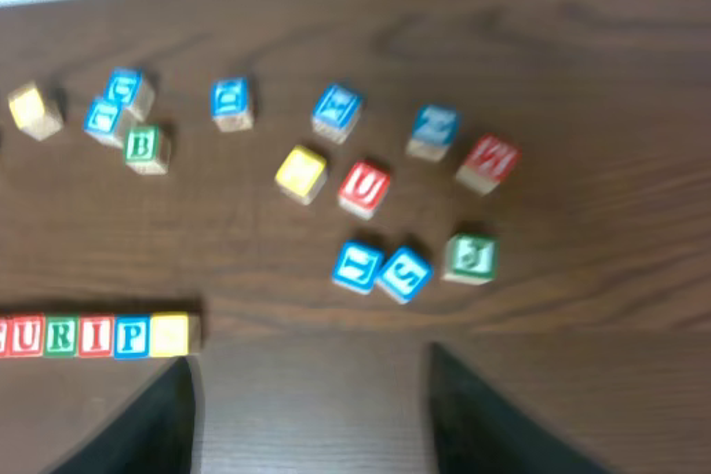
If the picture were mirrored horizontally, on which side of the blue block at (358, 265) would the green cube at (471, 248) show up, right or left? left
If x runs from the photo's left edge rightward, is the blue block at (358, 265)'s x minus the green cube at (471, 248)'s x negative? yes
